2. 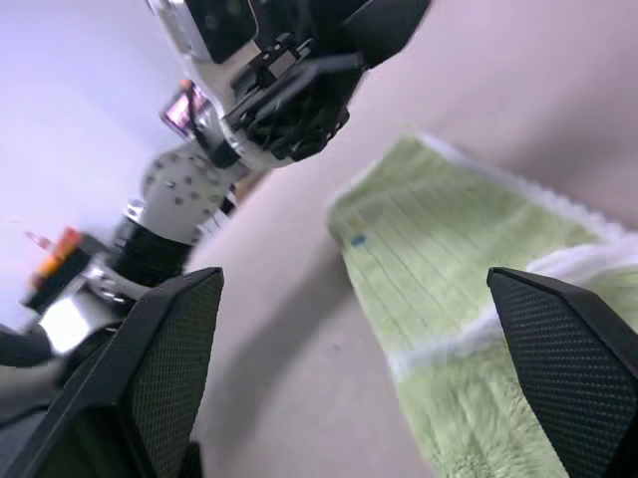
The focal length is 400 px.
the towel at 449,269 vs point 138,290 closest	The towel at 449,269.
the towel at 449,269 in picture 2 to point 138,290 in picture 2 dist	222 millimeters.
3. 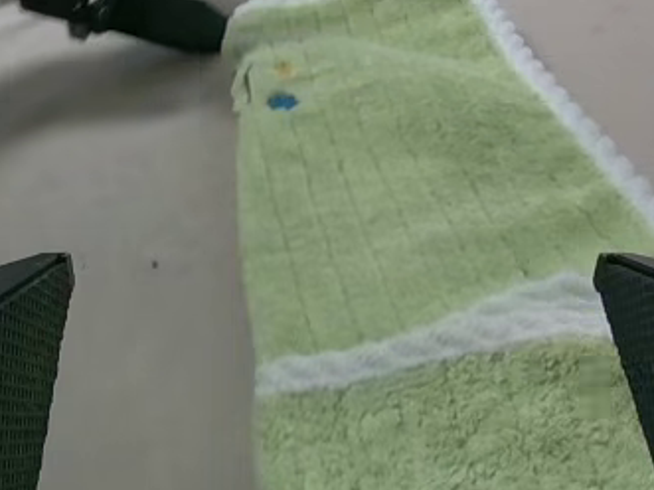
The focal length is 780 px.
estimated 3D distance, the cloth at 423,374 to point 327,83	145 millimeters.
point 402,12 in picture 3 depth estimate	343 millimeters.
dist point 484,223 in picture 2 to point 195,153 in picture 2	199 millimeters.
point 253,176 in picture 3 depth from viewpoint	271 millimeters.
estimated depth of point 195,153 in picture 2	282 millimeters.
